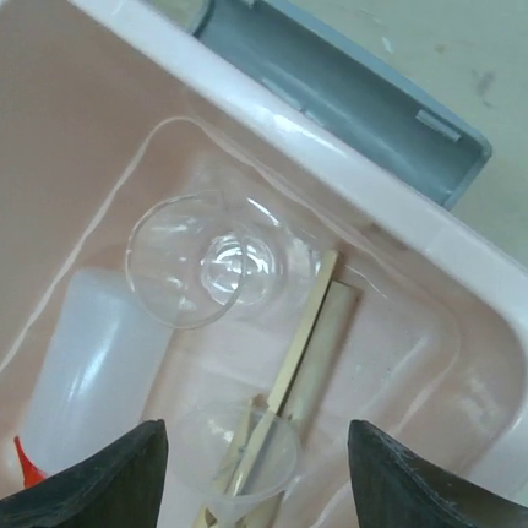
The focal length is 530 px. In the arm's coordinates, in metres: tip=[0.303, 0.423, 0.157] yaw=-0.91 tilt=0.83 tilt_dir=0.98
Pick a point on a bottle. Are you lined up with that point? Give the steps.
Bottle: at (91, 369)
Where the gripper would land if lowered vertically: (342, 379)
Error right in the picture ≈ -0.123 m
Error up in the picture ≈ 0.006 m
Picture right, in the arm's axes = (cos(yaw), sin(yaw)) = (cos(-0.91), sin(-0.91)) = (0.614, -0.790)
Picture up, in the arm's axes = (-sin(yaw), cos(yaw)) = (0.790, 0.614)
Move = error right × picture right + error up × picture up = -0.123 × (0.614, -0.790) + 0.006 × (0.790, 0.614) = (-0.071, 0.101) m
Goal = tip + move = (0.303, 0.423) + (-0.071, 0.101) = (0.232, 0.524) m
Length of the move = √((-0.071)² + 0.101²) = 0.123 m
Lined up (within 0.02 m)? 0.123 ≥ 0.02, so no
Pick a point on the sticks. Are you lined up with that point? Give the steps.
Sticks: at (310, 349)
Where the gripper would land if lowered vertically: (342, 379)
Error right in the picture ≈ -0.017 m
Error up in the picture ≈ 0.016 m
Picture right, in the arm's axes = (cos(yaw), sin(yaw)) = (cos(-0.91), sin(-0.91)) = (0.614, -0.790)
Picture up, in the arm's axes = (-sin(yaw), cos(yaw)) = (0.790, 0.614)
Move = error right × picture right + error up × picture up = -0.017 × (0.614, -0.790) + 0.016 × (0.790, 0.614) = (0.002, 0.023) m
Goal = tip + move = (0.303, 0.423) + (0.002, 0.023) = (0.305, 0.446) m
Length of the move = √(0.002² + 0.023²) = 0.023 m
Lined up (within 0.02 m)? 0.023 ≥ 0.02, so no
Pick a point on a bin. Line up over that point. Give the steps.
Bin: at (494, 282)
Where the gripper would land if lowered vertically: (342, 379)
Error right in the picture ≈ 0.061 m
Error up in the picture ≈ 0.038 m
Picture right, in the arm's axes = (cos(yaw), sin(yaw)) = (cos(-0.91), sin(-0.91)) = (0.614, -0.790)
Picture up, in the arm's axes = (-sin(yaw), cos(yaw)) = (0.790, 0.614)
Move = error right × picture right + error up × picture up = 0.061 × (0.614, -0.790) + 0.038 × (0.790, 0.614) = (0.067, -0.025) m
Goal = tip + move = (0.303, 0.423) + (0.067, -0.025) = (0.370, 0.398) m
Length of the move = √(0.067² + (-0.025)²) = 0.072 m
Already lined up (within 0.02 m)? 0.072 ≥ 0.02, so no
